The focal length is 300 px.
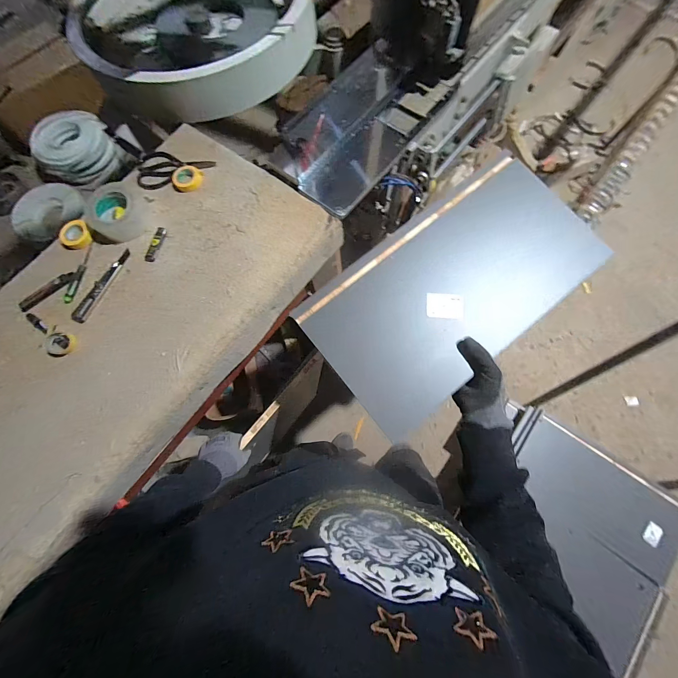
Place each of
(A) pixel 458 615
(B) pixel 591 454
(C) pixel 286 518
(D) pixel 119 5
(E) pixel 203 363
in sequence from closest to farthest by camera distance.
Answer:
1. (A) pixel 458 615
2. (C) pixel 286 518
3. (E) pixel 203 363
4. (D) pixel 119 5
5. (B) pixel 591 454

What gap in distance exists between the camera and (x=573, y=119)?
204.4 centimetres

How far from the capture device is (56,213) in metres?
1.820

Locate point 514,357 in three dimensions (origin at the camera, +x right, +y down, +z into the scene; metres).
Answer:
(0.912, 0.098, 1.578)

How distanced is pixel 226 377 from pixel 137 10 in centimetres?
118.1

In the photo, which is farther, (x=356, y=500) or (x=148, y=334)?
(x=148, y=334)

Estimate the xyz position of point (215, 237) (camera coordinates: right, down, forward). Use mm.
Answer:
(-288, -237, 706)

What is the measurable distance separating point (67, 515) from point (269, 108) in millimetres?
1506

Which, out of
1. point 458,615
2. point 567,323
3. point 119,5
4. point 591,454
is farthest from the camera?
point 567,323

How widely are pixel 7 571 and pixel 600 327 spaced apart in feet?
7.706

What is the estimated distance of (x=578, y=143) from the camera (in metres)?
1.976

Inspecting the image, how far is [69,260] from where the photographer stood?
0.796 meters

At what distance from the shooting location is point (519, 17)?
35.57 inches

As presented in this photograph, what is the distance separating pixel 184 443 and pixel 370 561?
1022 millimetres

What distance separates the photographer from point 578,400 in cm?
153.1

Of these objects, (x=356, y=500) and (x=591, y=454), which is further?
(x=591, y=454)

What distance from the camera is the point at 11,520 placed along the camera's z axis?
54.9 cm

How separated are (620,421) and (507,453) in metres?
1.595

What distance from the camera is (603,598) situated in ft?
3.196

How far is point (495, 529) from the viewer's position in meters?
0.392

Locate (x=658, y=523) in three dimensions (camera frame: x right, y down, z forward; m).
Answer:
(1.089, 0.630, 1.035)

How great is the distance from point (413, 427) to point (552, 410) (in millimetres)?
751
